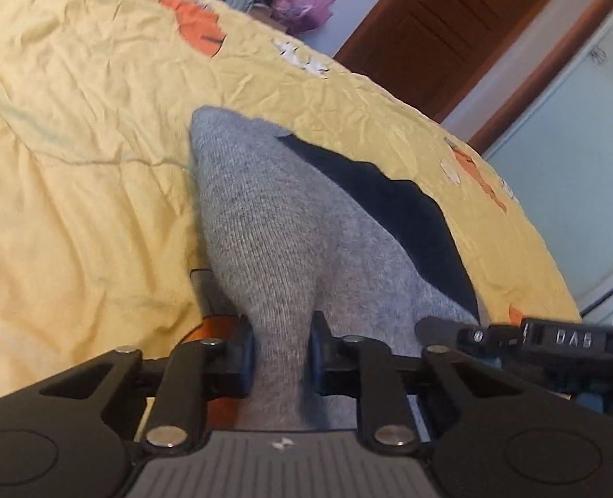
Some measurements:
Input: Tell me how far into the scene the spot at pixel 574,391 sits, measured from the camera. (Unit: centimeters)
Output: Roughly 18.2 centimeters.
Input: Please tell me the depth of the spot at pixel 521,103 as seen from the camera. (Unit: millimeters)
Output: Estimated at 1274 millimeters.
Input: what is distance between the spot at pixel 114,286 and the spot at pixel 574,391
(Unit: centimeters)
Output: It's about 26.2 centimeters.
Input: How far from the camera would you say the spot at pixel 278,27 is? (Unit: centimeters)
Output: I'd say 172.2 centimeters.
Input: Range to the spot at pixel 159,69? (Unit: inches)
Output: That's 11.7 inches.
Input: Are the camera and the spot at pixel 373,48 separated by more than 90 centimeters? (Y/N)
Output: Y
